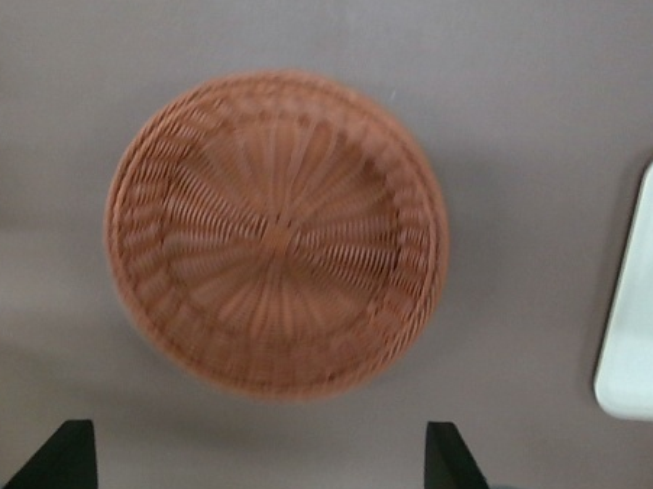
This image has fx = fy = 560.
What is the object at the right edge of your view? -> It is a smooth white object with rounded corners, only partly in view.
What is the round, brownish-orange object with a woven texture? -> A woven basket
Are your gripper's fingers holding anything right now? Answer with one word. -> No
Taking point <626, 251> as the reference, how far behind it is point <595, 486> in depth in millimeters? -> 79 millimeters
